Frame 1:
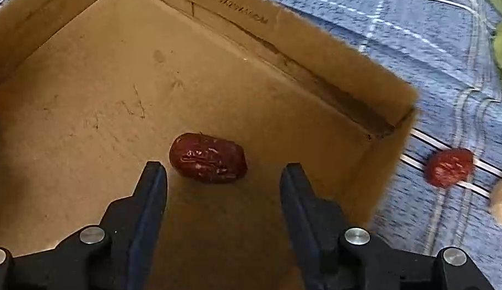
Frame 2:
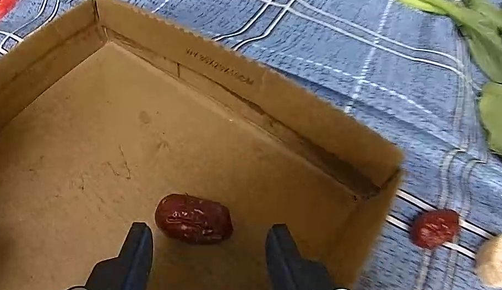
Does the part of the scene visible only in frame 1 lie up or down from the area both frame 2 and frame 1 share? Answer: down
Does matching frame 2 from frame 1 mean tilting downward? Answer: no
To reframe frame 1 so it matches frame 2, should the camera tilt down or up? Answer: up
